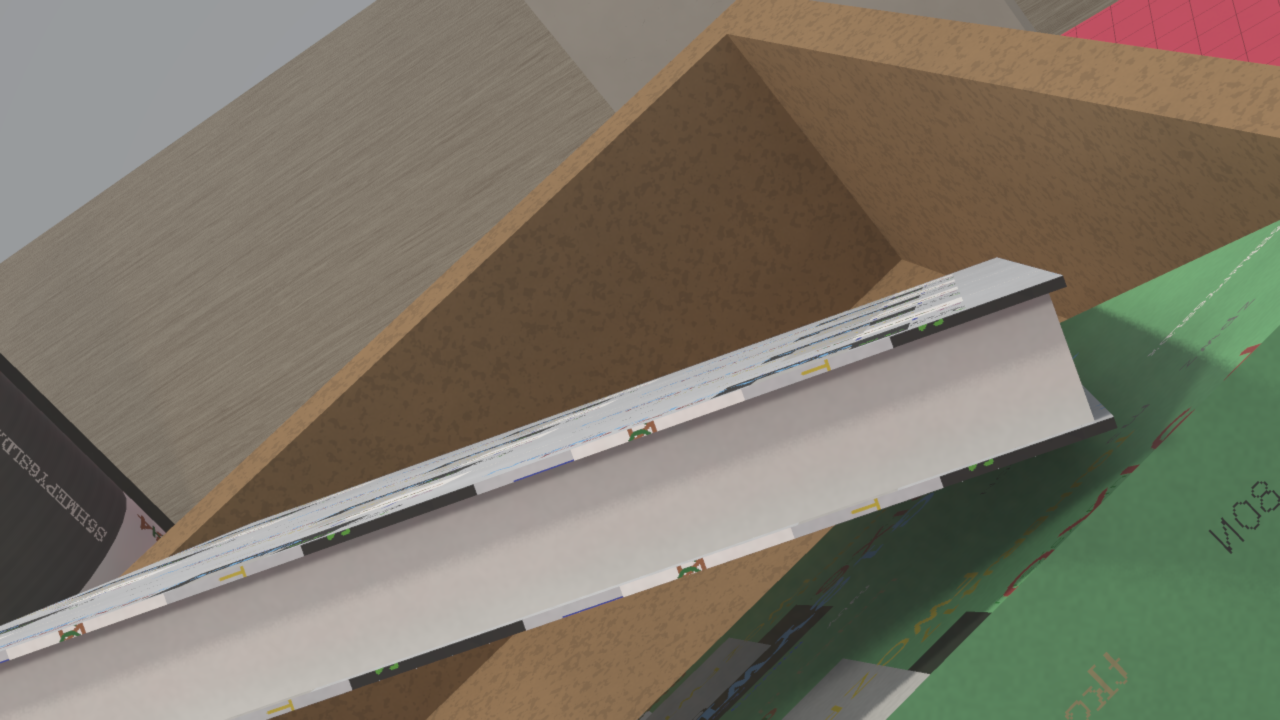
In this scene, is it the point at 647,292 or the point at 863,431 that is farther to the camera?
the point at 647,292

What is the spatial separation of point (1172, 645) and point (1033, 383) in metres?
0.025

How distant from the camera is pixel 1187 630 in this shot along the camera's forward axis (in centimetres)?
19.0

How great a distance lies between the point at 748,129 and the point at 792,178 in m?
0.017

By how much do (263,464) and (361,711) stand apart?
6.4 centimetres

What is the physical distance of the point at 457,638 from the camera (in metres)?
0.195

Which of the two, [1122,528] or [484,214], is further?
[484,214]

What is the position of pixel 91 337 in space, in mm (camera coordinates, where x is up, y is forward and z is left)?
(46, 4578, 1122)

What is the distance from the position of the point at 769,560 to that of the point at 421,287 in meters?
3.042

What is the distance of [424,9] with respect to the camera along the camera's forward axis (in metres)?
4.844

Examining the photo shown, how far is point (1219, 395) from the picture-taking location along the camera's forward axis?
0.631 ft

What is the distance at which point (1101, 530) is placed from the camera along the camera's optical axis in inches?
7.50

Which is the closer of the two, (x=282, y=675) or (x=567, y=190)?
(x=282, y=675)

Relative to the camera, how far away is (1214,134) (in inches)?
13.39

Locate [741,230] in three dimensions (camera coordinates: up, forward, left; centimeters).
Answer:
(3.0, 52.3, -2.4)

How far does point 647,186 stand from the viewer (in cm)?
51.2

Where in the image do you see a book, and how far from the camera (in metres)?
[571, 510], 0.193 metres

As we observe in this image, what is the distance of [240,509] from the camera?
19.45 inches
